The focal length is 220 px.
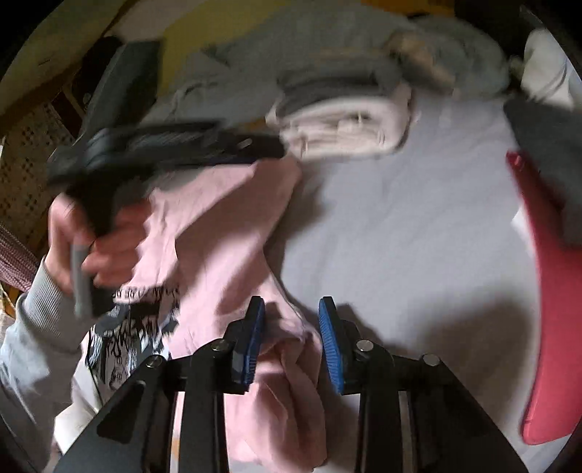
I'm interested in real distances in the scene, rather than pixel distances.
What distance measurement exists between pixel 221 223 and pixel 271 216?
4.4cm

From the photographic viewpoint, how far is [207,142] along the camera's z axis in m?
0.106

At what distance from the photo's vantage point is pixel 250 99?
0.402 metres

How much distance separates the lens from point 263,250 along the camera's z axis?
0.571 ft

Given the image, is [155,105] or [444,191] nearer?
[444,191]

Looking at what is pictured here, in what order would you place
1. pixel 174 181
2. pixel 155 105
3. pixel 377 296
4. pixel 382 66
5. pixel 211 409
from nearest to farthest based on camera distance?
pixel 211 409
pixel 377 296
pixel 382 66
pixel 174 181
pixel 155 105

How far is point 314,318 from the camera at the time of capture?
13.6cm

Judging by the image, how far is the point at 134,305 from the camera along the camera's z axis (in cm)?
21.2

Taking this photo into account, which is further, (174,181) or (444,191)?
(174,181)

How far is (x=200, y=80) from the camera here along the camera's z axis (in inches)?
20.31

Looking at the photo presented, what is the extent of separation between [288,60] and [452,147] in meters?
0.481

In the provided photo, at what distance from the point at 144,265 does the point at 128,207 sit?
0.179 m

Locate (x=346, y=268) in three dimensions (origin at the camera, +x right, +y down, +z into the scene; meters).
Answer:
(0.037, 0.015, 0.146)

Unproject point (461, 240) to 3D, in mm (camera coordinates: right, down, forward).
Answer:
(110, -3, 113)

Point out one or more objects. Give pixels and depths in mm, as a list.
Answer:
- black-and-white printed graphic (124, 344): 186 mm
- pale grey bedsheet (399, 237): 139 mm

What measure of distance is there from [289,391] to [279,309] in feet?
0.172

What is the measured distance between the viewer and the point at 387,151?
0.633 ft

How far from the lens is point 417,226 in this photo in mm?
136
